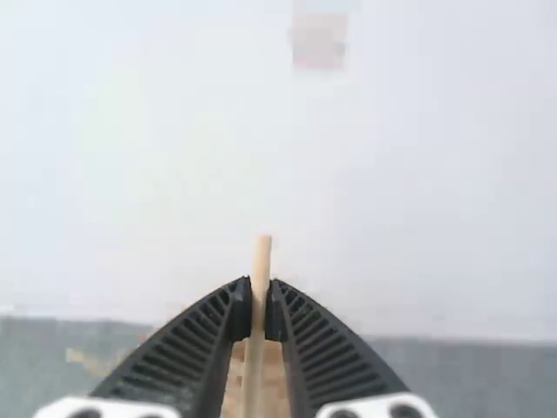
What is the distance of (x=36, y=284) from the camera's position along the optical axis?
580 millimetres

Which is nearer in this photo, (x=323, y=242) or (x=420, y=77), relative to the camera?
(x=420, y=77)

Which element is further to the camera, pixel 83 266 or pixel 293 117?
pixel 83 266

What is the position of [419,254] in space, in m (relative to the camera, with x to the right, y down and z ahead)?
(0.178, 0.061, 0.487)

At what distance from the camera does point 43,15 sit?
42.5 centimetres

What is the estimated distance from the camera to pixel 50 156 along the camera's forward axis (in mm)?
493

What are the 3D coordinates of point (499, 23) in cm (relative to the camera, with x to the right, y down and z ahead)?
(21.6, -17.4, 38.0)

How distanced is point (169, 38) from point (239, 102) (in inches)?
3.86

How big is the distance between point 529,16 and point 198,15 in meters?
0.323

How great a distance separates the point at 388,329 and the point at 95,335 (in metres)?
0.383

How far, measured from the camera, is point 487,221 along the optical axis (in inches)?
18.04

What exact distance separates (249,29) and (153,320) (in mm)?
396

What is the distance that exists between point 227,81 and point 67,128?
20.5 centimetres

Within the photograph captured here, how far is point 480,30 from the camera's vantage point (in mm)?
385

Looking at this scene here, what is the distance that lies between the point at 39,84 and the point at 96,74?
0.070 m

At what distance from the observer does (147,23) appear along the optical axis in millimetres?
419

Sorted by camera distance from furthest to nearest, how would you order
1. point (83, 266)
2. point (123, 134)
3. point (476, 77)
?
point (83, 266) → point (123, 134) → point (476, 77)

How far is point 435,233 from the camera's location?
47.4 cm

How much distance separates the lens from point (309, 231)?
1.629 feet

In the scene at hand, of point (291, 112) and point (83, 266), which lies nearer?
point (291, 112)

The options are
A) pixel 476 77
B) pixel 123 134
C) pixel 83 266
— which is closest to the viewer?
pixel 476 77

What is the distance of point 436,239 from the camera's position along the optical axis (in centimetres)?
47.6

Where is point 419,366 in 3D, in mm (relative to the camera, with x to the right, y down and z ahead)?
(162, 182, 447)
